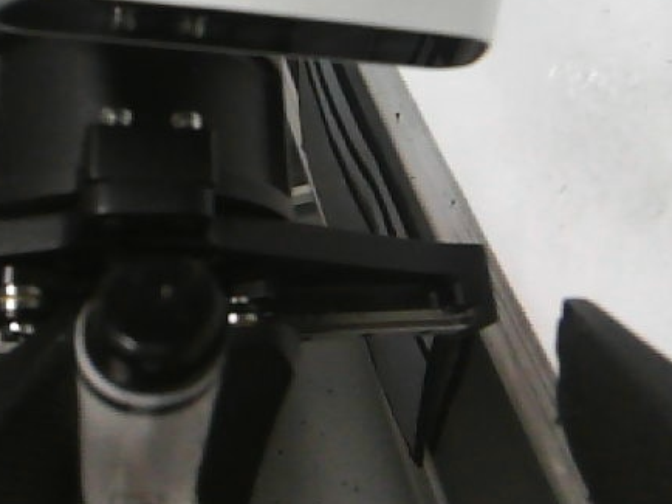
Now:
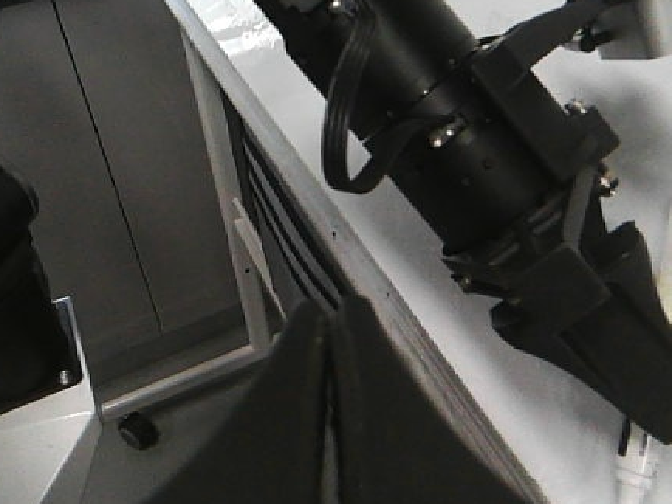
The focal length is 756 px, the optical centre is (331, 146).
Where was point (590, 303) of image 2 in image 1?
moved
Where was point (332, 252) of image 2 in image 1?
[397, 142]
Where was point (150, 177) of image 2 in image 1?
hidden
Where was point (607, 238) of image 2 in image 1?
moved
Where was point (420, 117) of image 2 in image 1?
moved
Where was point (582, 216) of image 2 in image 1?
moved
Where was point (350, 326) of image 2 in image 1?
on the gripper
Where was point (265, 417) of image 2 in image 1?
on the gripper
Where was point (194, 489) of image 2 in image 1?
on the gripper
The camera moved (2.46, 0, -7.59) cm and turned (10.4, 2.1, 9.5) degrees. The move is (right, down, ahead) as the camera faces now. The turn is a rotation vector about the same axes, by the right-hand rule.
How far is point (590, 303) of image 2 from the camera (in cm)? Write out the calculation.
Match in image 1: it moved, so can't triangulate
Depth by eye ≈ 24.6 cm
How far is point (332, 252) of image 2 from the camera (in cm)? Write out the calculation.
Match in image 1: (397, 142)
Lens distortion: small
Without the rotation = (397, 142) rotated by (-10.4, -2.1, -9.5) degrees = (380, 271)
Parallax in x = 380 - 332 = 48 px
Pixels from centre = 380 - 331 = 49 px
Depth = (focal length · move right - pixels from centre · move ahead) / parallax = (756 · 2.46 - 49 · (-7.59)) / 48 = (1859.76 - (-371.91)) / 48 = 2231.67 / 48 = 46.5 cm
